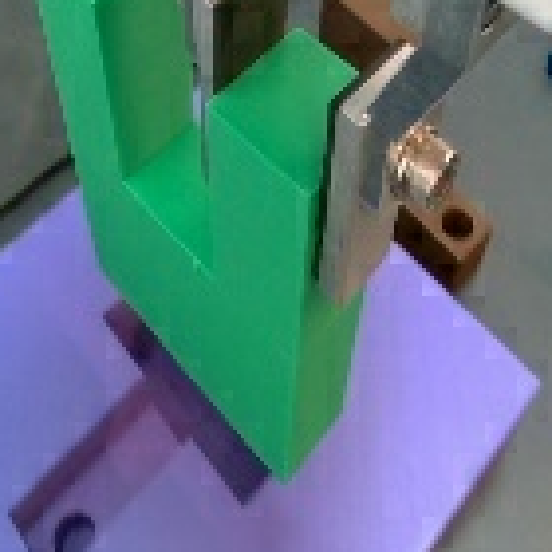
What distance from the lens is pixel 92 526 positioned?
280 mm

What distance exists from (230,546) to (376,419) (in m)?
0.08

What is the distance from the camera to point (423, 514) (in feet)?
0.84

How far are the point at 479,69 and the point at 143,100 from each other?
1.150 feet

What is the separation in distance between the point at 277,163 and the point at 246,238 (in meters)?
0.03

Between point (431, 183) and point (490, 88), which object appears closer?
point (431, 183)

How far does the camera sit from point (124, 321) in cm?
31.8

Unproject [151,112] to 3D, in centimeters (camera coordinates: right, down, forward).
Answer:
(-3.9, -3.9, 19.6)

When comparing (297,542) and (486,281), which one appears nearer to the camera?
(297,542)

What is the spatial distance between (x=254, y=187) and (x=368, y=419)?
155 mm

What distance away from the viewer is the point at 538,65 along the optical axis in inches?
18.83

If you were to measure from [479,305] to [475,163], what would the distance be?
0.09 meters

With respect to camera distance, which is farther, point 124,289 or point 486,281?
point 486,281

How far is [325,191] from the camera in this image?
0.14m

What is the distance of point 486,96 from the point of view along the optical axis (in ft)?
1.51

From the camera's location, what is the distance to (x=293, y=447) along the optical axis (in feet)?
0.65

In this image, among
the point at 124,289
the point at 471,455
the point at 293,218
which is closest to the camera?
the point at 293,218

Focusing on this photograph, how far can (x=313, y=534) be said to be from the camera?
25.3 cm

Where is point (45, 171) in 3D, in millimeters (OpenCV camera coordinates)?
(-156, -53, 415)

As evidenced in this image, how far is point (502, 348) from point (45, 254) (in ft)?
0.76

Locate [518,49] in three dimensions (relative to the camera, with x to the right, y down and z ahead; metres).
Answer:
(0.185, -0.129, 0.486)

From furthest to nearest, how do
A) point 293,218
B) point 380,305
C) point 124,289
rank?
1. point 380,305
2. point 124,289
3. point 293,218

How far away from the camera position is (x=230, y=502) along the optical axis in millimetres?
259
